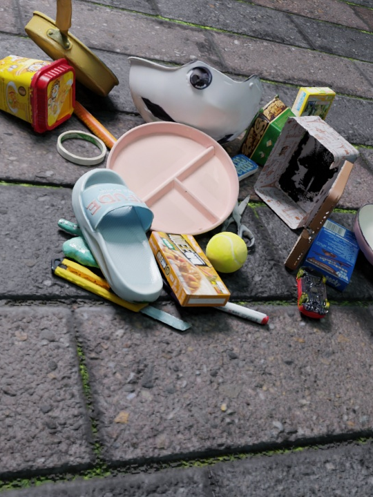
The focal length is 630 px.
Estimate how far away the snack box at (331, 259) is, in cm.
114.8
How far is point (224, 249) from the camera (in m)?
0.980
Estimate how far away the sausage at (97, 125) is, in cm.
118.1
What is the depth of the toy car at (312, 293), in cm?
104.2
